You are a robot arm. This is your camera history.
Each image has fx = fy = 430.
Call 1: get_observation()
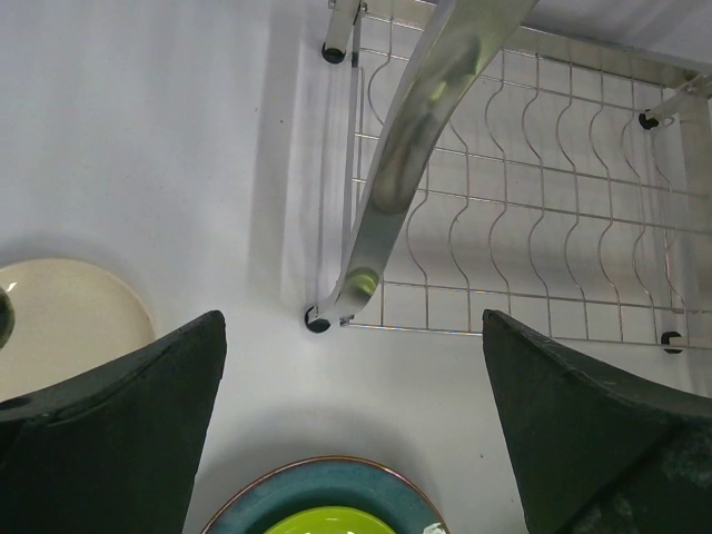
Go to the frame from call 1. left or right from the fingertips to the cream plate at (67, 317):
Left.
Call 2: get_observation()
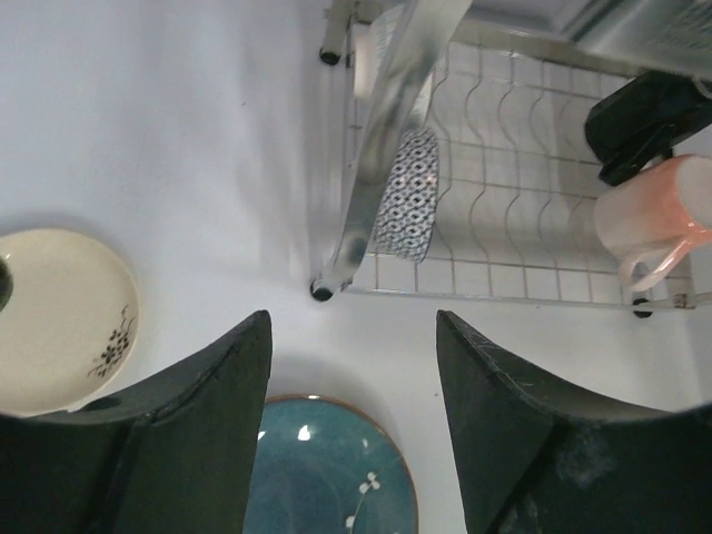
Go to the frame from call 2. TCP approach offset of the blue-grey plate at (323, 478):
2.0 centimeters.
